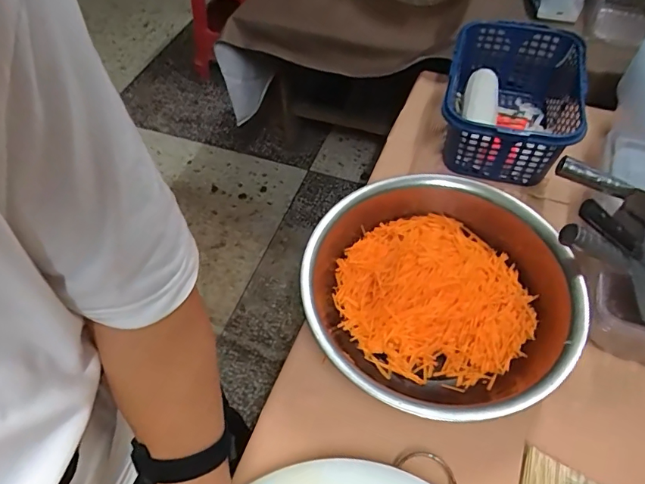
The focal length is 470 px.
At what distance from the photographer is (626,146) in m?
0.772

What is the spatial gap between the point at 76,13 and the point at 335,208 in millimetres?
485

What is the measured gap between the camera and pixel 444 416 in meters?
0.530

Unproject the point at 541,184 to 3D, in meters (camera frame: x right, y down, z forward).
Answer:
(0.408, -0.106, 0.866)

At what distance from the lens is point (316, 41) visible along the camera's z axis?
3.724ft

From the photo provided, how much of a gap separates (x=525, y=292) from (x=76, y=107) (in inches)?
24.49

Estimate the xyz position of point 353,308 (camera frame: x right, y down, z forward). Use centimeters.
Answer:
(4.7, 10.0, 69.3)

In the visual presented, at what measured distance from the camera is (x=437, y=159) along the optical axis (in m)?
0.937

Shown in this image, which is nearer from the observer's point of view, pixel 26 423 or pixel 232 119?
pixel 26 423

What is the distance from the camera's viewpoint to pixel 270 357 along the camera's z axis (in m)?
1.379

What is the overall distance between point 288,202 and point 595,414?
3.924ft

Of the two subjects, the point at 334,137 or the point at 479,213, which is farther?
the point at 334,137

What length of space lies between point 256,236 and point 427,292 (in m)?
1.028

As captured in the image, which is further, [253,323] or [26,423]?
[253,323]

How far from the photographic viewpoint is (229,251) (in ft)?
5.195

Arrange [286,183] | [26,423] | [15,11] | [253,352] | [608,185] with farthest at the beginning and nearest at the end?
[286,183] > [253,352] > [608,185] > [26,423] > [15,11]

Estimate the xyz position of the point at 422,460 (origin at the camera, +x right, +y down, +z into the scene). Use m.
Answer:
(0.123, 0.268, 0.571)

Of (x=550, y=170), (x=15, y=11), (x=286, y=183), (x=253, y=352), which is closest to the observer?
(x=15, y=11)

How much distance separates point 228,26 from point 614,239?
3.309 feet

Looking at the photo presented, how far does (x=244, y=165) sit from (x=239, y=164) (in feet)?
0.081

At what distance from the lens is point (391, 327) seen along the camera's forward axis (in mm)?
659

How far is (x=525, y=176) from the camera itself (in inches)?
32.79

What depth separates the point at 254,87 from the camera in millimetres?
1271
